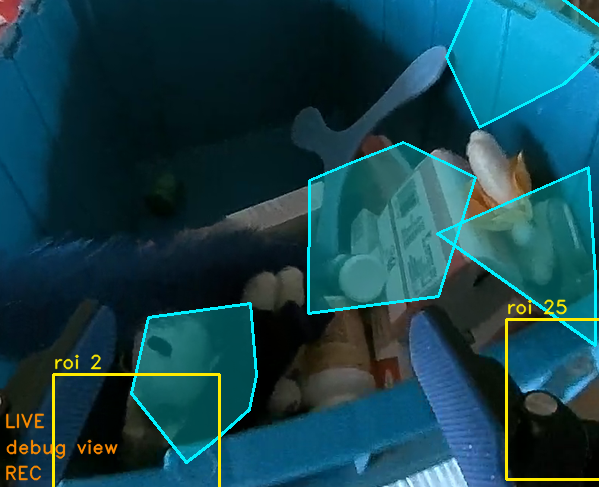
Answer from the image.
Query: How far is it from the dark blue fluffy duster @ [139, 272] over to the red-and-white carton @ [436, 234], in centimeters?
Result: 18.1 centimetres or so.
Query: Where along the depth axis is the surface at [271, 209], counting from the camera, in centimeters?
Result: Depth: 46.9 centimetres.
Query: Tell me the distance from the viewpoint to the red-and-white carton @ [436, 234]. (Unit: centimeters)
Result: 29.0 centimetres, roughly.
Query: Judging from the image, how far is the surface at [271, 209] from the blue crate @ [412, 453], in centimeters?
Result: roughly 35.7 centimetres
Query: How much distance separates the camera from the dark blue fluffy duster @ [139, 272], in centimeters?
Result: I'd estimate 21.2 centimetres.
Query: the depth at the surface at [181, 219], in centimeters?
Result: It's about 55.2 centimetres away.
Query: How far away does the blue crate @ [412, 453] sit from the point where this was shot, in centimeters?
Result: The blue crate @ [412, 453] sits about 13.3 centimetres away.
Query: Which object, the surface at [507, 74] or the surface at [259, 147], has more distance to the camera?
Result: The surface at [259, 147] is more distant.
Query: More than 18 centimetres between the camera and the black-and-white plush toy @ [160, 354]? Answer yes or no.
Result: yes
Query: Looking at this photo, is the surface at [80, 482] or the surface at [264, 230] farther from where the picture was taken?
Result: That would be the surface at [264, 230].
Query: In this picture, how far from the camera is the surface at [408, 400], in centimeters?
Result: That's 11.8 centimetres.
